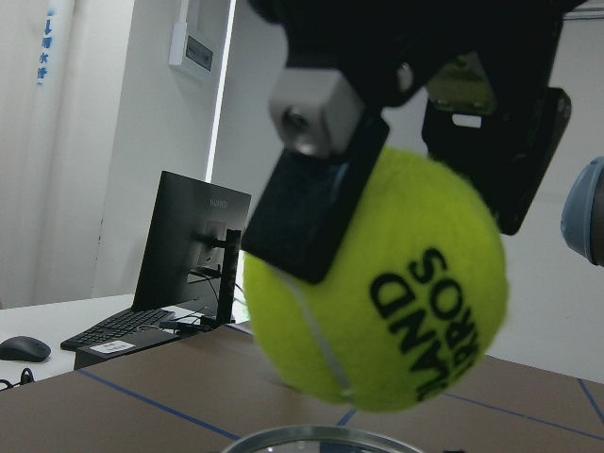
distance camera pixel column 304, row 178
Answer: 10.2 centimetres
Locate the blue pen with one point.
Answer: not in the image
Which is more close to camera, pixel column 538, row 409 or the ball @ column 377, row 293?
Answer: the ball @ column 377, row 293
